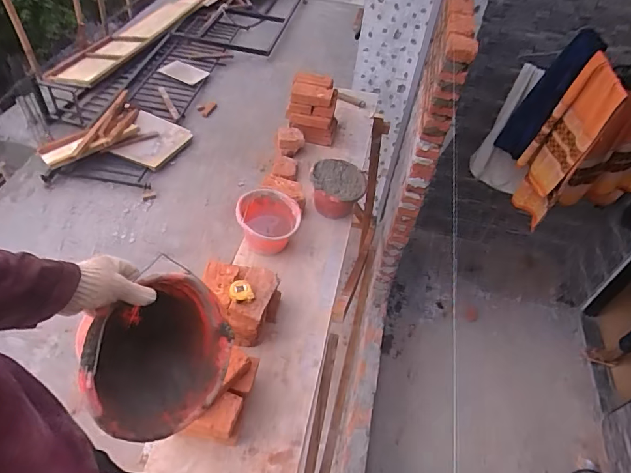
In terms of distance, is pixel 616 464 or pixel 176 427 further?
pixel 616 464

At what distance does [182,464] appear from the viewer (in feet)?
3.884

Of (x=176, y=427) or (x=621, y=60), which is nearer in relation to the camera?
(x=176, y=427)

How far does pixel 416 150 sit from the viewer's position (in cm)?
196.4

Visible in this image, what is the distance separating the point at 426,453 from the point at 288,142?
1763mm

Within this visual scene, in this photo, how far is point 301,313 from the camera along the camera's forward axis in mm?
1552

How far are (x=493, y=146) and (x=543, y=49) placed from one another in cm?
60.1

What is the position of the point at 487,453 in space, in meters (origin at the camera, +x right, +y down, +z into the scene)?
(0.934, 1.179, 2.383)

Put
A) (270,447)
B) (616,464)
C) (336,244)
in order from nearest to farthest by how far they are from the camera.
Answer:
(270,447) < (336,244) < (616,464)

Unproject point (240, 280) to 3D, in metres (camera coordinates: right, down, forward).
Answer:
(-0.226, 0.133, 1.324)

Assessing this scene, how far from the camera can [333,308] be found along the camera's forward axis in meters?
1.577

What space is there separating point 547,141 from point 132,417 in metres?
1.946

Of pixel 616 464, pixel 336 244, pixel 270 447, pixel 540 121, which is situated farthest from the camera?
pixel 616 464

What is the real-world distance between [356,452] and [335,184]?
130.6 centimetres

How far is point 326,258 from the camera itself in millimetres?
1683

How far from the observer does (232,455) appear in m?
1.202

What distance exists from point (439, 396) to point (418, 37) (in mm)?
2052

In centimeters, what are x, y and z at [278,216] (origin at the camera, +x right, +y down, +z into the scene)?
(-15.1, -8.0, 177.1)

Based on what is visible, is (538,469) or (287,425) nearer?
(287,425)

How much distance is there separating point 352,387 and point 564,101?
1.698 meters

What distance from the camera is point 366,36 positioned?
257.0cm

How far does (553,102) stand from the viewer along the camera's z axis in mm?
1925

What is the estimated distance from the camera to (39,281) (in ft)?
1.610
